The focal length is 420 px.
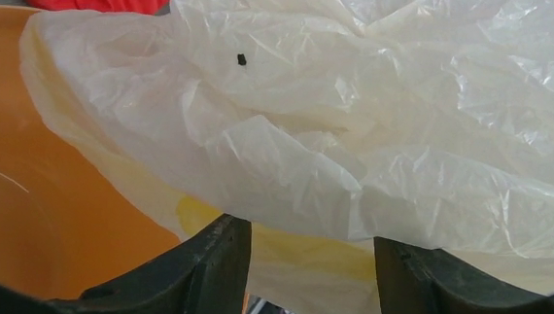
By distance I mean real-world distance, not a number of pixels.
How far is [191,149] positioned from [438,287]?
0.268 feet

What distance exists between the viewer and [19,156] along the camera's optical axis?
0.39 meters

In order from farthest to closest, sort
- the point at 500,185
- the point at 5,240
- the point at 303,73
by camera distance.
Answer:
the point at 5,240, the point at 303,73, the point at 500,185

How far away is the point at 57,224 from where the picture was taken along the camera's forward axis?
1.433ft

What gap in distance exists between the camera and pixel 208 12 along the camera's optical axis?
143mm

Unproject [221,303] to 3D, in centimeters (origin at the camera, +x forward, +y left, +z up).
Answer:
(10.4, 1.3, -3.6)

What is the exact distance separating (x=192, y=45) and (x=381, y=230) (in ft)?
0.28

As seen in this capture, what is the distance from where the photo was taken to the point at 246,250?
0.14 metres

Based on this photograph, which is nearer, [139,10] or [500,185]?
[500,185]

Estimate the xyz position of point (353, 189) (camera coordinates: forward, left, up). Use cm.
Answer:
(10.9, -2.0, -0.8)

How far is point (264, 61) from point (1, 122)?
0.29 m

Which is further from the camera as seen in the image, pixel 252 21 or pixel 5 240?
pixel 5 240

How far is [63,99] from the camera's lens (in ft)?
0.52

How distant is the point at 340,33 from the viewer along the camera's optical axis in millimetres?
137

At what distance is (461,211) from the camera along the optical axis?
10.8 centimetres

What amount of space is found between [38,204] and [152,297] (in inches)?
16.65

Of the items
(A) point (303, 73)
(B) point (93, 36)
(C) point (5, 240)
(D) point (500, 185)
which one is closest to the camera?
(D) point (500, 185)

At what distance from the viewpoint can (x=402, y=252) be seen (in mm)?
99

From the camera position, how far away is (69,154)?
14.63 inches

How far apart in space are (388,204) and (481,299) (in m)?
0.05

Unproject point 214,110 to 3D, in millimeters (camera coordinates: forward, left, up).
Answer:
(134, 19, 15)

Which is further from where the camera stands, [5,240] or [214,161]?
[5,240]

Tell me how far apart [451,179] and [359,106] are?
0.121ft
